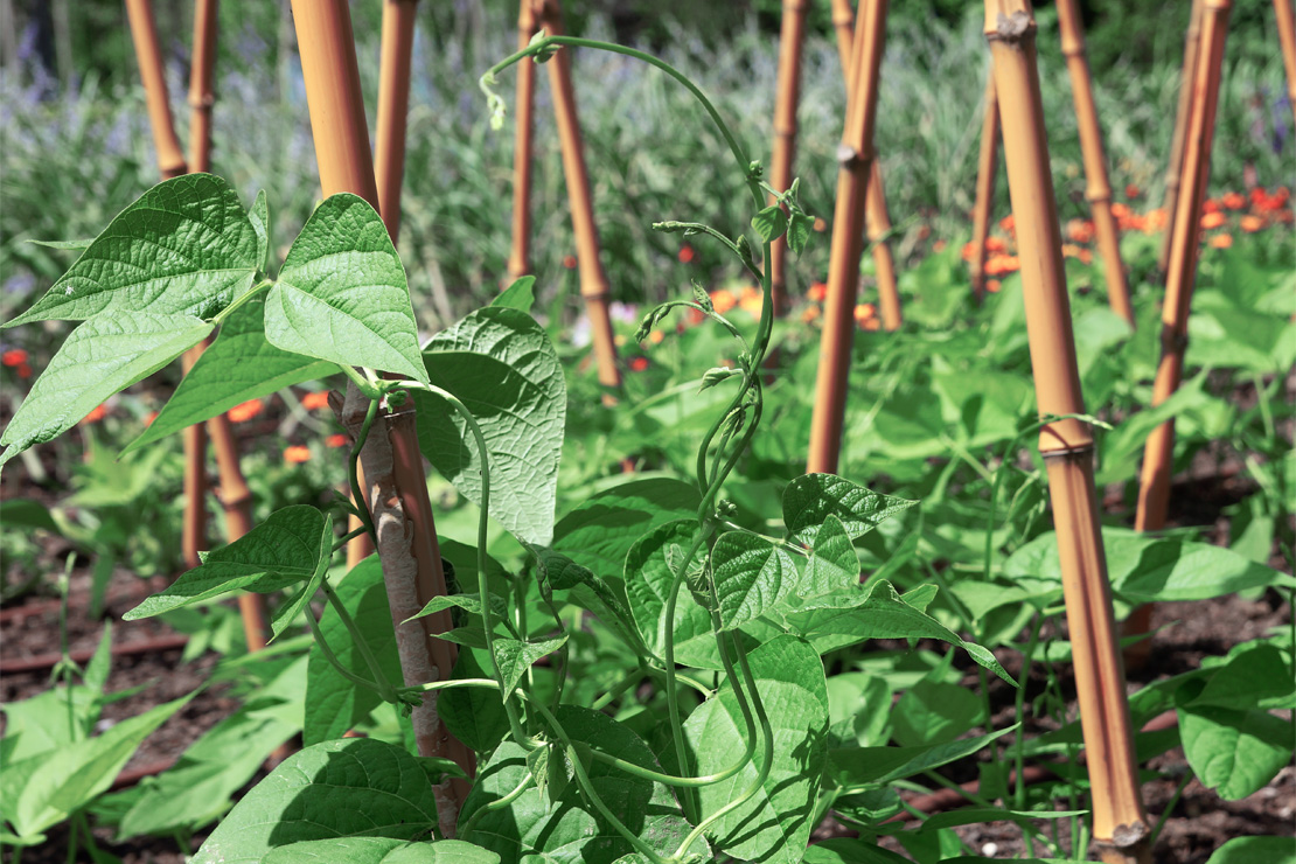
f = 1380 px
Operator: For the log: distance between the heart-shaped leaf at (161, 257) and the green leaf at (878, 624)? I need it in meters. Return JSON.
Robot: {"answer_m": 0.308}
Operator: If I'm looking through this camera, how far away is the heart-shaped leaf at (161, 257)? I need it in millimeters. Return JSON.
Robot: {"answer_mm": 508}
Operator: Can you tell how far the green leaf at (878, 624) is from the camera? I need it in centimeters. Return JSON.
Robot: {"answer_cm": 55.0}
